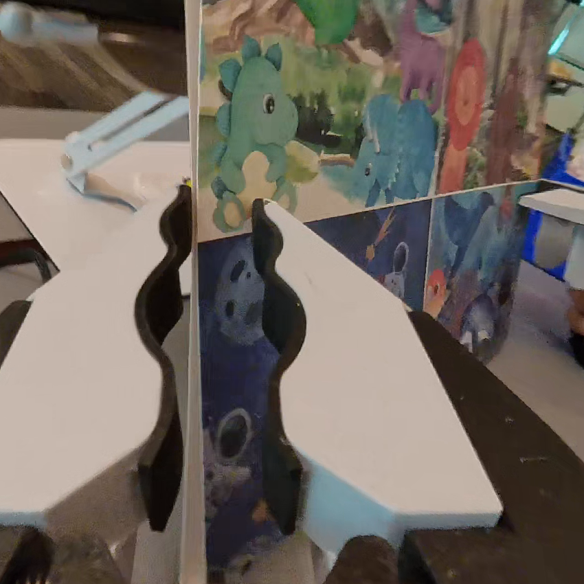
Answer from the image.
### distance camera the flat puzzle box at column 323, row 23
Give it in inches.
6

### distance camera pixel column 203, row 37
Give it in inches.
5

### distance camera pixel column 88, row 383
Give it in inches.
3

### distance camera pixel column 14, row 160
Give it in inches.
13

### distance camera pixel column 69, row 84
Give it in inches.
86

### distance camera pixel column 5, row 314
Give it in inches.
4

